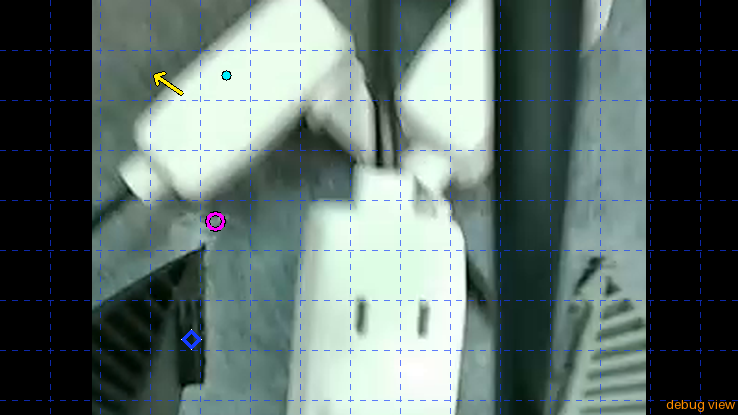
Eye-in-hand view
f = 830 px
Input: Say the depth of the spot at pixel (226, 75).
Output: roughly 6.8 inches
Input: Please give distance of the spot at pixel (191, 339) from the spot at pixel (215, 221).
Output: roughly 3.1 inches
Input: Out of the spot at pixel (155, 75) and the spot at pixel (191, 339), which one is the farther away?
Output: the spot at pixel (155, 75)
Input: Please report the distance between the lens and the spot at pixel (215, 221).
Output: roughly 7.7 inches
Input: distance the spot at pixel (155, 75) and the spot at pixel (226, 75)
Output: roughly 1.6 inches
